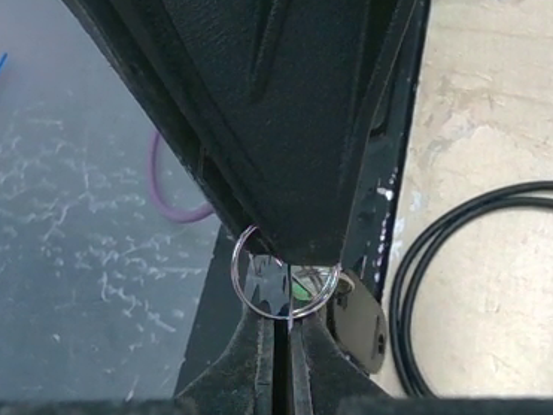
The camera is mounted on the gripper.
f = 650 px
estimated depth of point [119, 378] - 16.0 inches
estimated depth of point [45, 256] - 18.5 inches
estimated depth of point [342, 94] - 4.7 inches
